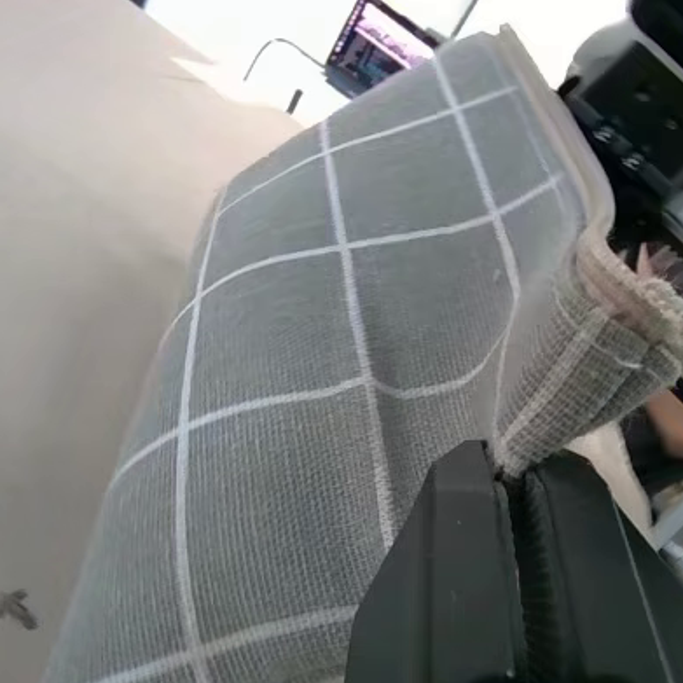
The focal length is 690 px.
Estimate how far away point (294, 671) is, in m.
0.11
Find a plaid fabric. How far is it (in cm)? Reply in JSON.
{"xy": [388, 304], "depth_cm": 14.9}
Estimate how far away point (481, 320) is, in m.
0.14
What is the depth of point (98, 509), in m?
0.15
